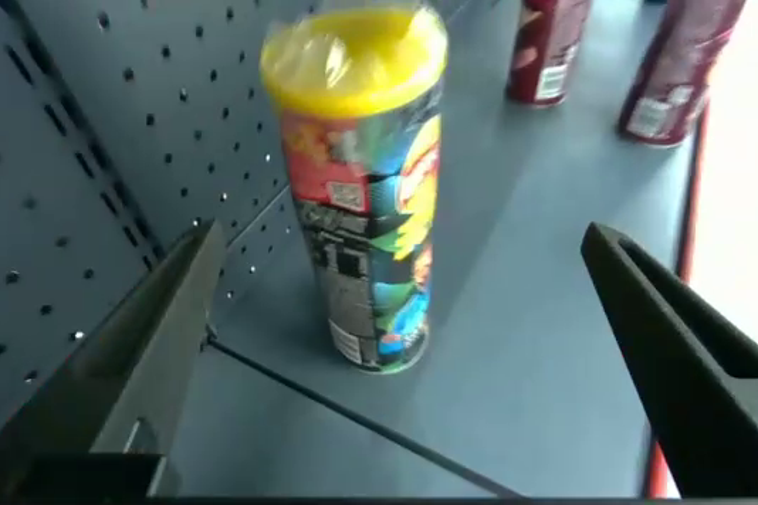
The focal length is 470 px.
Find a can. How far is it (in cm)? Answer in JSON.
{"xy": [557, 53], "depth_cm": 46.5}
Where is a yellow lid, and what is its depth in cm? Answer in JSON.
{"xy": [351, 63], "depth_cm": 17.1}
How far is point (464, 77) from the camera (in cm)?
58.5
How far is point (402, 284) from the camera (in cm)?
24.7
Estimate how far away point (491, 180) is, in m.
0.444
